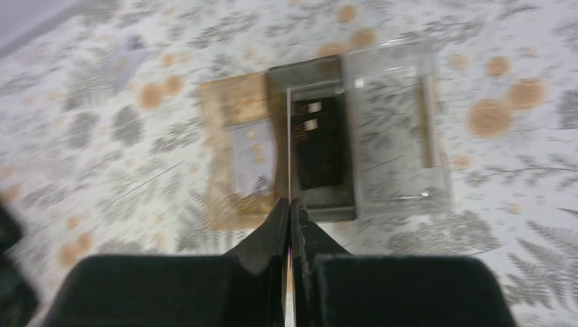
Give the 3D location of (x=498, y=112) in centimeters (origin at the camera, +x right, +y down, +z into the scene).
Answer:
(21.3, -5.6, 30.1)

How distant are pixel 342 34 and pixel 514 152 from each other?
225 mm

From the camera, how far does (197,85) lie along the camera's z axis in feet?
1.316

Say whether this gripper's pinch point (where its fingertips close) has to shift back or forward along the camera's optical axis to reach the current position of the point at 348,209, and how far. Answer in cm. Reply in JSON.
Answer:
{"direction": "forward", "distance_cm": 18.4}

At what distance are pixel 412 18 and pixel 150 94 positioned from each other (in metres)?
0.356

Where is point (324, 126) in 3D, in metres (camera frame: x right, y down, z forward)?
(0.037, -0.047, 0.343)

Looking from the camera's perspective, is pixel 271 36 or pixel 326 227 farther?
pixel 271 36

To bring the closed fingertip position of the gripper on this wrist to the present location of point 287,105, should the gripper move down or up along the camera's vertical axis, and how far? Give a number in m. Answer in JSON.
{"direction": "up", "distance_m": 0.093}

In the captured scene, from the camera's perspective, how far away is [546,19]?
0.953ft

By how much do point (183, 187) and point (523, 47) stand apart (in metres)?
0.424

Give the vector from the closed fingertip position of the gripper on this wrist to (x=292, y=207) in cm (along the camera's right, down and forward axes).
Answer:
(0.1, -0.1, -2.4)

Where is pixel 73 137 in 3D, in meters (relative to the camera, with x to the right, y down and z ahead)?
(-0.347, -0.047, 0.463)

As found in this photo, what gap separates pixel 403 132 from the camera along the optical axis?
1.069 ft

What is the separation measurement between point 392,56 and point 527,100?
142 mm

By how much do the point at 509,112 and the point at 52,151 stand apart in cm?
63.9

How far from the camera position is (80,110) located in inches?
18.10

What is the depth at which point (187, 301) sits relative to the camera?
0.100 ft

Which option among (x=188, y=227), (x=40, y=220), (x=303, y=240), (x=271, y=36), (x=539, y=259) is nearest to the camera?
(x=303, y=240)

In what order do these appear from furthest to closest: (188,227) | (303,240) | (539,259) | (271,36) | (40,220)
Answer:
(40,220) > (188,227) > (271,36) > (539,259) > (303,240)

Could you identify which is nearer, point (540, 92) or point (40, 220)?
point (540, 92)

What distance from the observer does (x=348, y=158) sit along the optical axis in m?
0.335

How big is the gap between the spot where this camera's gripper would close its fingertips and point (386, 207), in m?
0.211

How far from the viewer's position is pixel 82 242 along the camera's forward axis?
1.484 feet

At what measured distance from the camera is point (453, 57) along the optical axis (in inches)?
12.33

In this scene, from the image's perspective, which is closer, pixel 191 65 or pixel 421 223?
pixel 421 223

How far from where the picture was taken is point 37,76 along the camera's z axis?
1.603ft

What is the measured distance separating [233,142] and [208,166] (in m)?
0.049
